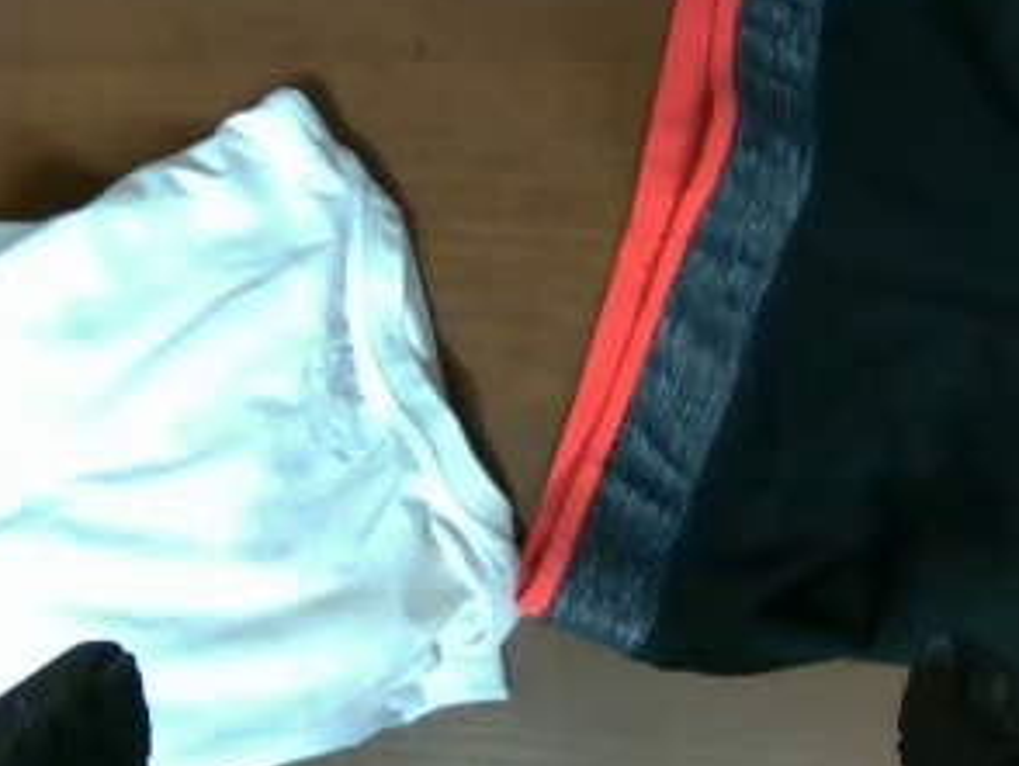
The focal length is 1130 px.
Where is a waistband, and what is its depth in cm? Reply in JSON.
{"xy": [722, 178], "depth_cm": 44.7}
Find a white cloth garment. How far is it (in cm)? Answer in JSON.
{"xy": [192, 490], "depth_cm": 38.6}
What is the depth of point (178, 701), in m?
0.37
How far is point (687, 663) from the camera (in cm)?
42.7
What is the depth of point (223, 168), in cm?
43.8
